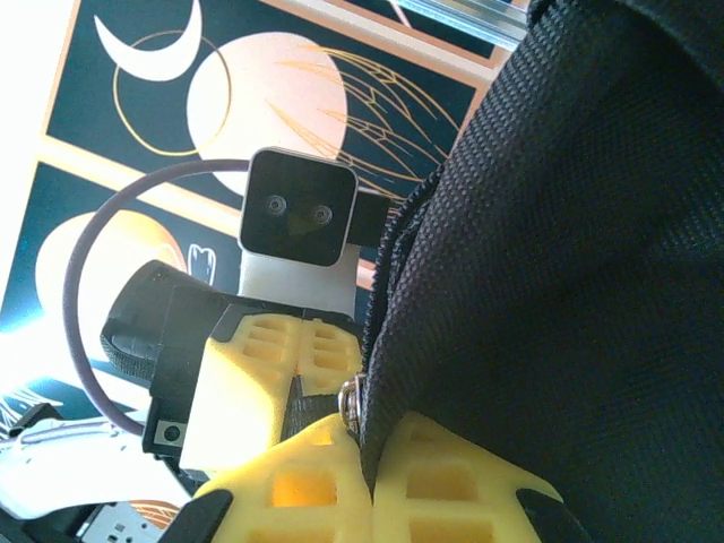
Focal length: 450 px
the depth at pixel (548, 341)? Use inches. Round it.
approximately 4in
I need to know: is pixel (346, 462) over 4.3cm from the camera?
yes
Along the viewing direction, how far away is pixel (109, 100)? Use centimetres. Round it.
approximately 70cm
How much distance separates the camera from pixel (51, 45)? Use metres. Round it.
approximately 0.69m
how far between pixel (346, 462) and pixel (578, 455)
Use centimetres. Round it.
approximately 6cm
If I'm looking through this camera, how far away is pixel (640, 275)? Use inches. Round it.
approximately 4in
